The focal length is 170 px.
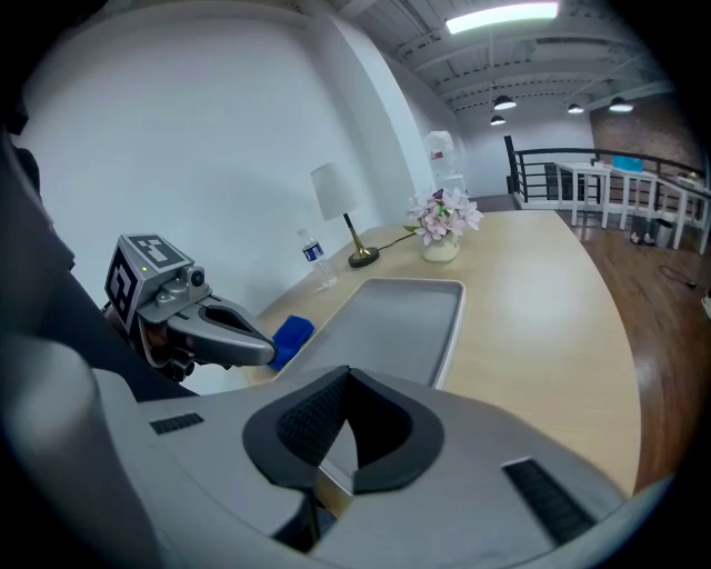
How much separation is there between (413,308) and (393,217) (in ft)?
3.629

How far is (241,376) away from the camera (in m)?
0.382

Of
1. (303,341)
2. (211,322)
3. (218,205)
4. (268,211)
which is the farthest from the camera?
(268,211)

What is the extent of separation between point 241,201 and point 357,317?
25.57 inches

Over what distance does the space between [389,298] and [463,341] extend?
192 millimetres

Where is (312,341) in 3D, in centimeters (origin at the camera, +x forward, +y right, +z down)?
(35.9, -8.8, 13.0)

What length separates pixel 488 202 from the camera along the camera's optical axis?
2962 millimetres

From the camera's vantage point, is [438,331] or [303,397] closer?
[303,397]

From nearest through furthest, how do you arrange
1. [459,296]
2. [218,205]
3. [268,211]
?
[459,296] → [218,205] → [268,211]

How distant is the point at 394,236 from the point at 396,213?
0.559 m

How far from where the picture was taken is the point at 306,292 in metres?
0.653

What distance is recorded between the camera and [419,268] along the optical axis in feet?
1.555

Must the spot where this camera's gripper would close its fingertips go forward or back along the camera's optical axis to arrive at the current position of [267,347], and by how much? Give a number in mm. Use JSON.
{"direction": "forward", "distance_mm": 29}

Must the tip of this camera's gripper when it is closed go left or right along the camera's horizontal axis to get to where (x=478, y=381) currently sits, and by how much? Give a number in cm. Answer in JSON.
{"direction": "right", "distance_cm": 18.1}

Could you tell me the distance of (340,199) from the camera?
1.677ft

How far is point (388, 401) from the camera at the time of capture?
6.8cm

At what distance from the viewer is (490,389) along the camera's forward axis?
0.163 meters

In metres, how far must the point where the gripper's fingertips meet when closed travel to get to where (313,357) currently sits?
0.261

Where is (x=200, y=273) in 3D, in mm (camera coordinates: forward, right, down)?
(150, -168, -11)

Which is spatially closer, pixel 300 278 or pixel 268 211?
pixel 268 211

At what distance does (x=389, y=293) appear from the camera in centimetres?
40.8

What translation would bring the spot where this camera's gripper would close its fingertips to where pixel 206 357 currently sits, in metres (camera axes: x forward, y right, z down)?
(0.002, -0.116, 0.009)

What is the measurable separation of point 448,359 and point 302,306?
1.565ft

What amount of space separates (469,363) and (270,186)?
89.3cm

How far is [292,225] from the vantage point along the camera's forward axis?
29.28 inches

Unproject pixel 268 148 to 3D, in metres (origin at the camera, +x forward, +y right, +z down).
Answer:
(0.609, -0.389, -0.629)
